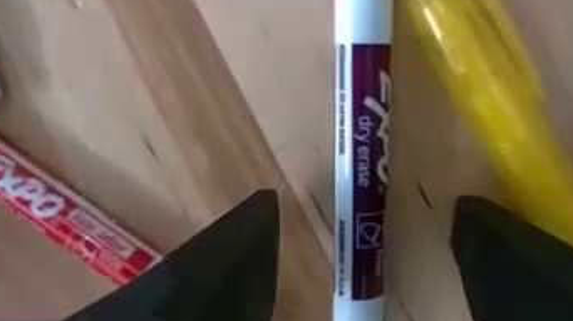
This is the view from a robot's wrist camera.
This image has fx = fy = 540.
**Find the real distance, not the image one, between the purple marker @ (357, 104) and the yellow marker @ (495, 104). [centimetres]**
2.6 cm

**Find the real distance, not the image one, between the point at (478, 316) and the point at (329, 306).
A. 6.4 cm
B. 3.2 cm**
B. 3.2 cm

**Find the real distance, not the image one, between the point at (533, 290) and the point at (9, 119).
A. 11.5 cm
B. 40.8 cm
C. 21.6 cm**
A. 11.5 cm

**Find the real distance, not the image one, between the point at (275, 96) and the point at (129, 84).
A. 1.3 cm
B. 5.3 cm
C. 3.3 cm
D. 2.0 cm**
C. 3.3 cm

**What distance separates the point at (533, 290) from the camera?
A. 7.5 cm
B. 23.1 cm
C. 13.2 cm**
A. 7.5 cm

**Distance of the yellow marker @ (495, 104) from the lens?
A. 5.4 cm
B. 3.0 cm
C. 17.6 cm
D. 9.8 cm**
D. 9.8 cm

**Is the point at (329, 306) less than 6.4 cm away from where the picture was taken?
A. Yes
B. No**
B. No

